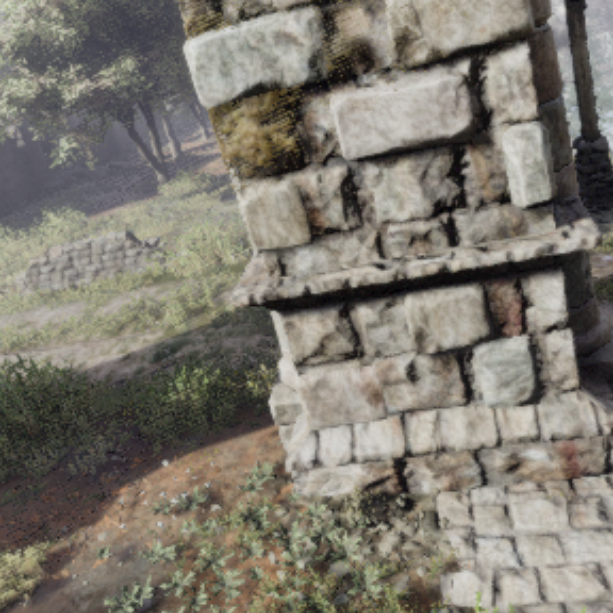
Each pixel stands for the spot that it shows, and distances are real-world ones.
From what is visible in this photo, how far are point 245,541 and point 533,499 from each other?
8.50 ft

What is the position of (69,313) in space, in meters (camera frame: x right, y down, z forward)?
(-4.35, 0.05, 12.86)

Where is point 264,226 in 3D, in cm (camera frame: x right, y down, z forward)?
(-35, -71, 579)

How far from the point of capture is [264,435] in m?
7.97

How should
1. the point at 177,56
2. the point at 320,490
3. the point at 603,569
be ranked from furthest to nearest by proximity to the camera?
the point at 177,56 → the point at 320,490 → the point at 603,569

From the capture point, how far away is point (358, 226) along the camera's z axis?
572cm

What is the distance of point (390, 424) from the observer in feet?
21.6

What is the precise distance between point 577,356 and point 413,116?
2966mm

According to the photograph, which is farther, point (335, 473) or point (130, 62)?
point (130, 62)

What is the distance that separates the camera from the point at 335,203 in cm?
565

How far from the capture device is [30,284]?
14848 mm

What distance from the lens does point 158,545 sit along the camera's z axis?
261 inches

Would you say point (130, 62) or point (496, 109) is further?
point (130, 62)

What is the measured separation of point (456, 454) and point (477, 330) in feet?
4.03

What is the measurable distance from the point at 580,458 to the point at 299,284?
294cm

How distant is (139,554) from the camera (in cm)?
659

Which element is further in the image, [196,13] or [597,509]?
[597,509]

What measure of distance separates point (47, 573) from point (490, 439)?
13.9 feet

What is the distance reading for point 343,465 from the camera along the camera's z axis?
21.9 ft

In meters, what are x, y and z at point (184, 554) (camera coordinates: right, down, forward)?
(-1.09, 2.17, 6.60)

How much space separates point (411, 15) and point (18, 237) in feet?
54.7

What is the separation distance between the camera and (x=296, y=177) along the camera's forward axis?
559cm

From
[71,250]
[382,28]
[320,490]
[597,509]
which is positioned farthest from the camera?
[71,250]
